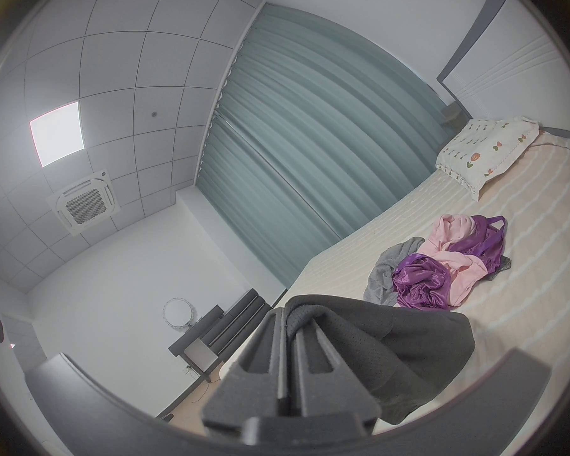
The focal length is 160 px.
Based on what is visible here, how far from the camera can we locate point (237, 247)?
2.99 meters

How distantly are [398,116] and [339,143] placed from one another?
1.967 ft

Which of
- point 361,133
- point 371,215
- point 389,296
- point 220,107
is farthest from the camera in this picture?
point 220,107

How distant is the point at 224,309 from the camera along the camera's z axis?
2.62 metres

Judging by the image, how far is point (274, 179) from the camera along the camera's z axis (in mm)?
2039

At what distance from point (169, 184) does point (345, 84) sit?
306.3 cm

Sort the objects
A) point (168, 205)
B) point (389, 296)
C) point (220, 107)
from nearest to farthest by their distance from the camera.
point (389, 296) < point (220, 107) < point (168, 205)

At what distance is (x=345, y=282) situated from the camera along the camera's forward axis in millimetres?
802

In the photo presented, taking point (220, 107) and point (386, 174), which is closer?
point (386, 174)

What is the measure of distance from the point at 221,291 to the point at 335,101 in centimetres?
320.4

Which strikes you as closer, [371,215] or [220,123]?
[371,215]

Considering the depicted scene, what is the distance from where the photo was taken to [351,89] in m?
1.13

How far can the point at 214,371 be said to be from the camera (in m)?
1.99

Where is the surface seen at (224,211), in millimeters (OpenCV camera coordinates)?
(-1151, -318, 2991)

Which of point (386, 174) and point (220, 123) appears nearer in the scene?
point (386, 174)

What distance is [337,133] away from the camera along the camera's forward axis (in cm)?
139.9

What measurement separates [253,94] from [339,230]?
1953mm

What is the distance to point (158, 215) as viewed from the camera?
2794 mm

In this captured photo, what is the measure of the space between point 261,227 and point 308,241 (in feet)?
2.69

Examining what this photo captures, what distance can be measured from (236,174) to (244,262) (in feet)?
5.09

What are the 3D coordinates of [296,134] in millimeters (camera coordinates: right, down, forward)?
(124, -1008, 1610)

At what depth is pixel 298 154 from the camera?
171.3cm

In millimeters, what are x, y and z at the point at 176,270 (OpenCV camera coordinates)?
(-1931, 763, 2529)
